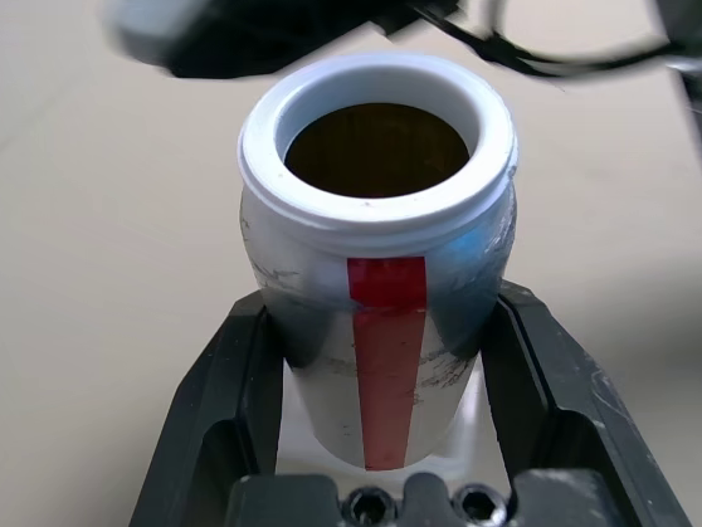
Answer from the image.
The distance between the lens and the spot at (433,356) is 3.7 in.
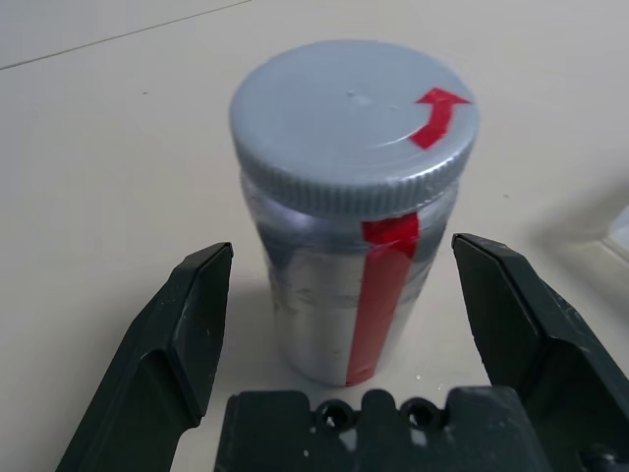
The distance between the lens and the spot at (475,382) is 6.1 in.
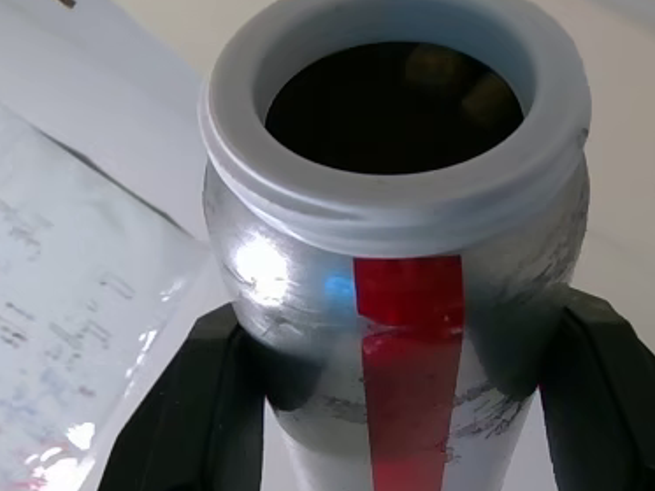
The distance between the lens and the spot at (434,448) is 4.0 in.
